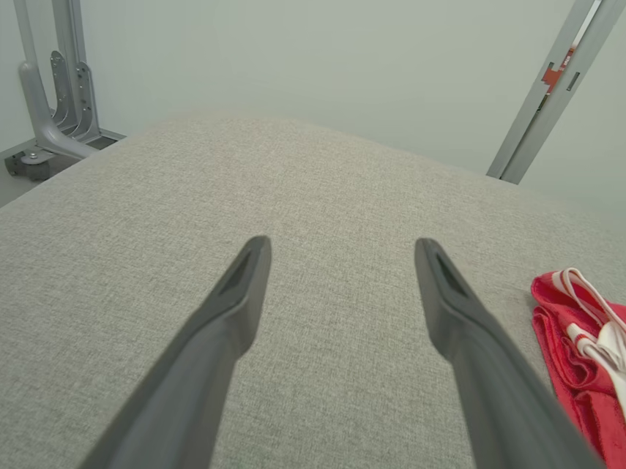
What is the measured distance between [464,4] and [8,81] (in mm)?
916

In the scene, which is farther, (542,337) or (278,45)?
(278,45)

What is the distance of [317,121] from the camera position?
0.81 meters

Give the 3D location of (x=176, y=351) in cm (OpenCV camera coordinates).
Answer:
(-2.6, 2.3, 7.0)

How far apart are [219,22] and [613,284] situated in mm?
806

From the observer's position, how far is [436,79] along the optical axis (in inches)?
27.47

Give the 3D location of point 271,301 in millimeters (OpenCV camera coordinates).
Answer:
(-26, 44, 233)

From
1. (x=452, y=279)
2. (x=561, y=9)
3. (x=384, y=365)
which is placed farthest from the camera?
(x=561, y=9)

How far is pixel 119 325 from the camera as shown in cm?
20.7

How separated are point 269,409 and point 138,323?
0.09m

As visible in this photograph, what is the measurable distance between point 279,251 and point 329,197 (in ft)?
0.29

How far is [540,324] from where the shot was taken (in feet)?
0.81

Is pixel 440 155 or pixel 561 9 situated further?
pixel 440 155

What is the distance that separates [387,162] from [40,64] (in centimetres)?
87.4

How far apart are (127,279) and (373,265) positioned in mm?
169

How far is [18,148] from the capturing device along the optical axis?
0.80 m

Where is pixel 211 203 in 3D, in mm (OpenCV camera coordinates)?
(-83, -26, 299)

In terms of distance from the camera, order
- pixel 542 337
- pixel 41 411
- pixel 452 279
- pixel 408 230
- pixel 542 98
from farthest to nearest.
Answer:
pixel 542 98 → pixel 408 230 → pixel 542 337 → pixel 41 411 → pixel 452 279

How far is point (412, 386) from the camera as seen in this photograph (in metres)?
0.20

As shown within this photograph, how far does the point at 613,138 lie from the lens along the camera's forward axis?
0.67 metres

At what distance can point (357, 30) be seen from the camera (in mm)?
685

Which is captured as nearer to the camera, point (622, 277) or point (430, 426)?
point (430, 426)

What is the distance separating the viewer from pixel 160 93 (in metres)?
0.86
